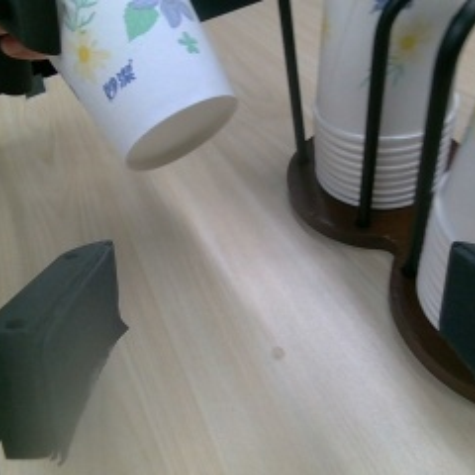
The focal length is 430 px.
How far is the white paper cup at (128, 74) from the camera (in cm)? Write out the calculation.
Physical size ≈ 5.4 cm
Edge pixels: (79, 99), (205, 36)
Size in the image = √((205 - 79)² + (99 - 36)²) = 141 px
Depth = focal length · physical size / size in the image = 430 · 5.4 / 141 = 16.5 cm
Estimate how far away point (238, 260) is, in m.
0.242
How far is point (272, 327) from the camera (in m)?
0.209
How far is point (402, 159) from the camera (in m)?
0.207
